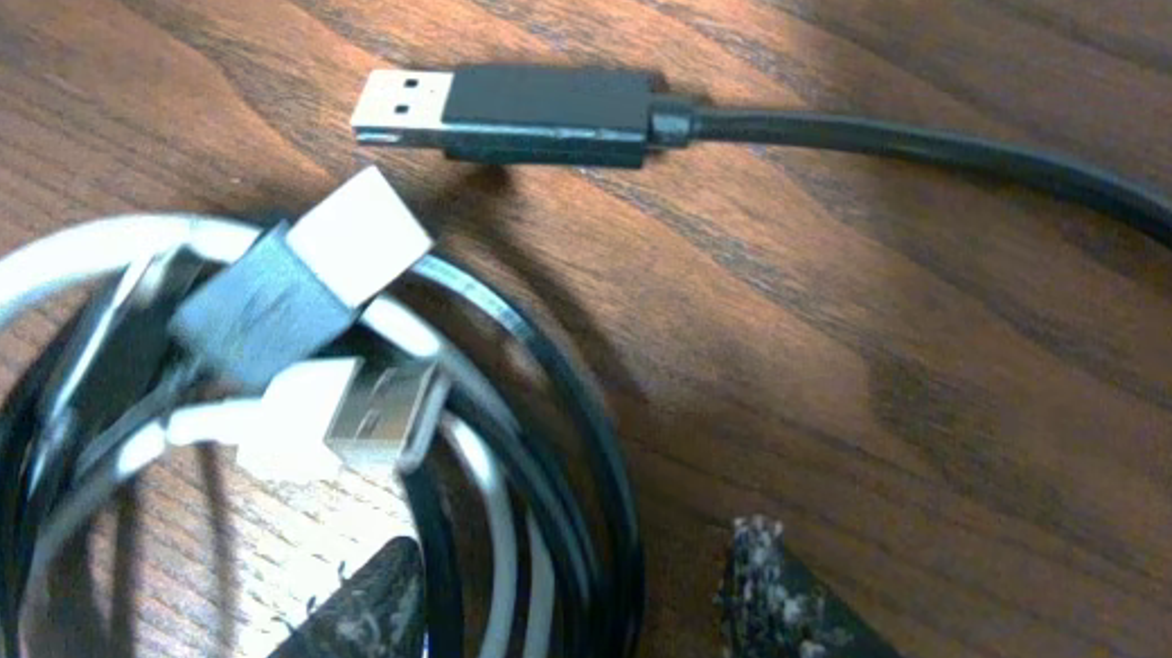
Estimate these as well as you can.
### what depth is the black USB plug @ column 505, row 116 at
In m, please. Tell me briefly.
0.096 m from the camera.

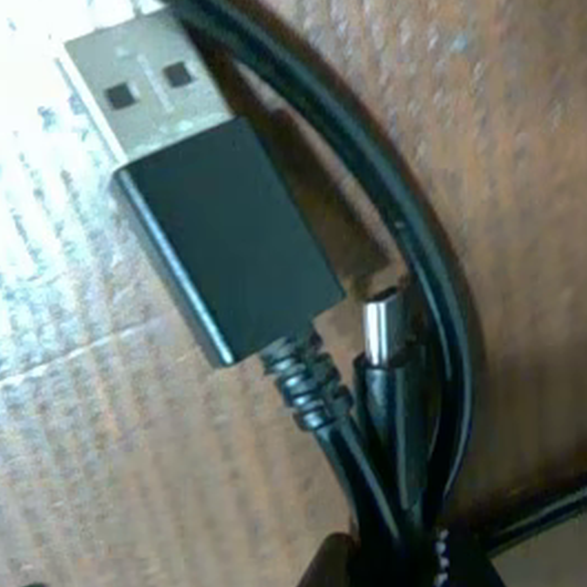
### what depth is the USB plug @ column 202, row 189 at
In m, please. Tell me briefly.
0.070 m from the camera.

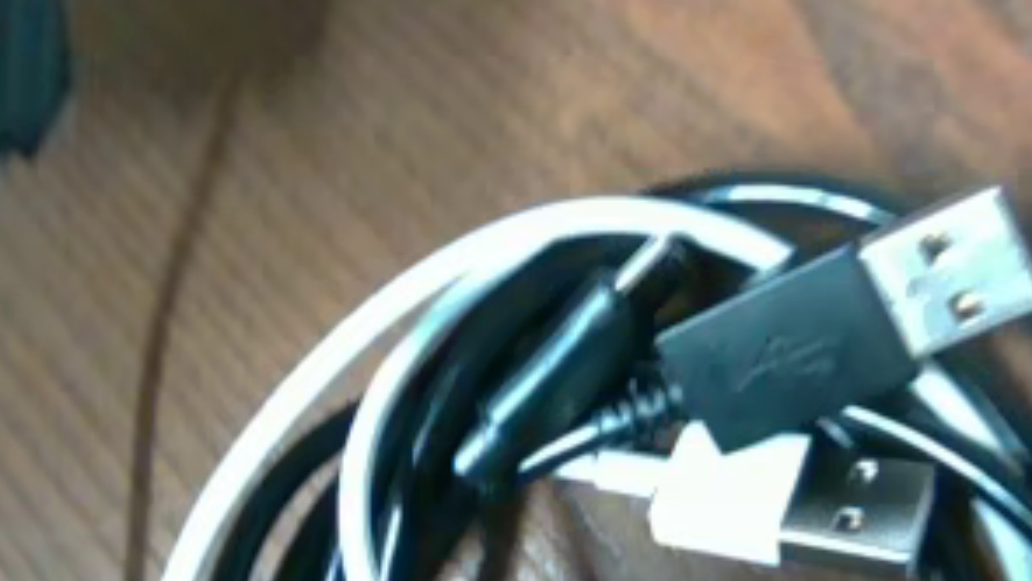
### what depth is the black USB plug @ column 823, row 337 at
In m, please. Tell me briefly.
0.104 m from the camera.

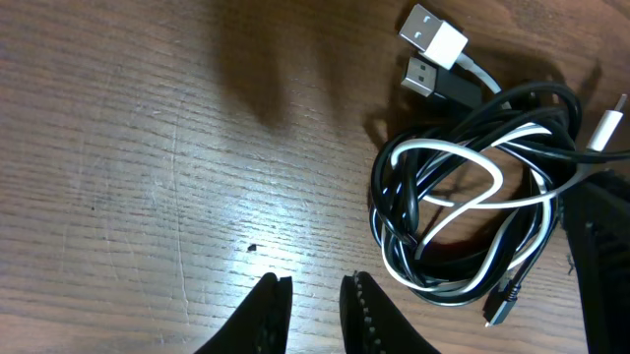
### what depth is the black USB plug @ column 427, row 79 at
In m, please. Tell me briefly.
0.122 m from the camera.

